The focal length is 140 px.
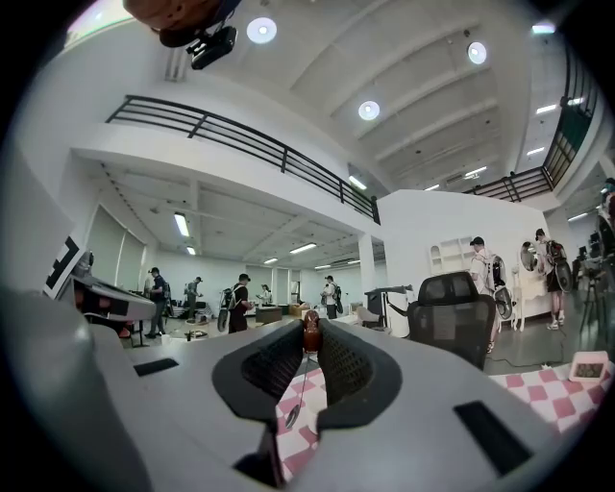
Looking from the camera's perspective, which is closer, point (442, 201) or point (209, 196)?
point (209, 196)

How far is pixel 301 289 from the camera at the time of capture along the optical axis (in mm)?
7802

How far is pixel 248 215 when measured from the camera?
2.964 metres

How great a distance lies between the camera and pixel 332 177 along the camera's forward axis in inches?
136.37

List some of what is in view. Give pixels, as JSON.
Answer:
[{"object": "spoon", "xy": [293, 416]}]

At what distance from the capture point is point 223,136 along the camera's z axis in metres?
1.833

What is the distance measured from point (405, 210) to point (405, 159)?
3742 millimetres

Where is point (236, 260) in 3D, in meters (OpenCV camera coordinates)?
(-3.648, 0.663, 6.566)

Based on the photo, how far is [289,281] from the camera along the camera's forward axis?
7.536 m

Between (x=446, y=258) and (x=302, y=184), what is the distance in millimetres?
3321

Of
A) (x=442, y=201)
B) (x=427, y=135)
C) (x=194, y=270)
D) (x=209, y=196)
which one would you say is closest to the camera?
(x=209, y=196)

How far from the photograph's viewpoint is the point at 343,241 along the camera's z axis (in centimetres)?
455.1

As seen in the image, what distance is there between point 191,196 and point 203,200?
1.601 feet

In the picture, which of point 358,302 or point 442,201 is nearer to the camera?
point 442,201

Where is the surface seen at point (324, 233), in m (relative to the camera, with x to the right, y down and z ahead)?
(0.340, -0.396, 4.021)

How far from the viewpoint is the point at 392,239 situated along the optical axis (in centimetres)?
371.1

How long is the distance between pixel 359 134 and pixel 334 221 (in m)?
4.249

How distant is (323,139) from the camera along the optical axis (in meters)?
3.590
